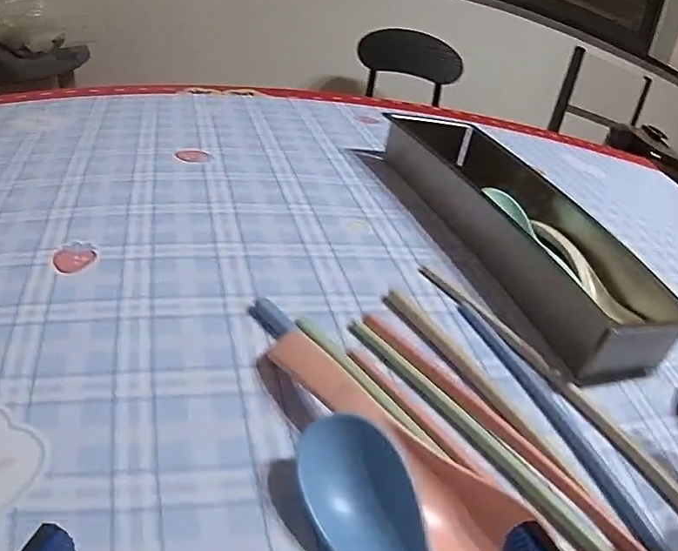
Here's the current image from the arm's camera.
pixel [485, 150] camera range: 18 in
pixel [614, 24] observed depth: 63 in
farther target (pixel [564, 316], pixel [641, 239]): pixel [641, 239]
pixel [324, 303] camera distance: 11 in
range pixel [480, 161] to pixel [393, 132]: 3 in
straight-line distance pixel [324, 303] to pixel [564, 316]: 5 in
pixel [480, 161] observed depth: 18 in
